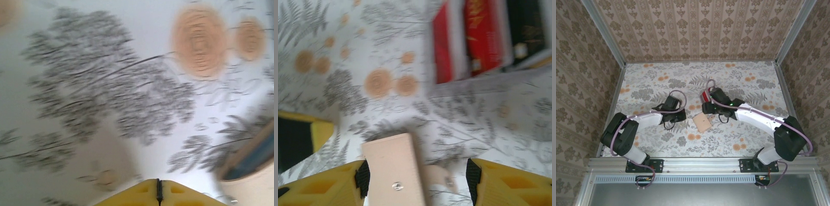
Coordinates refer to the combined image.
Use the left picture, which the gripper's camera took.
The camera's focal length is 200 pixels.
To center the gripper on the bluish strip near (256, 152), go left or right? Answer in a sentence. Horizontally, the bluish strip near (256, 152) is offset from the gripper to the right.
